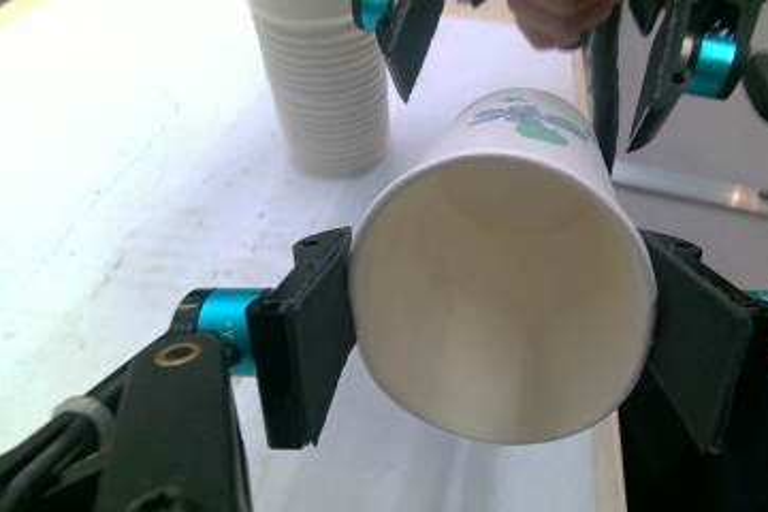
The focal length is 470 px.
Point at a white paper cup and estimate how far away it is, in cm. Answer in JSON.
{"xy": [504, 293], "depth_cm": 14.1}
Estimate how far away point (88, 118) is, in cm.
33.7
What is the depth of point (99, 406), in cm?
6.6
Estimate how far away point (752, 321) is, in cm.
6.8
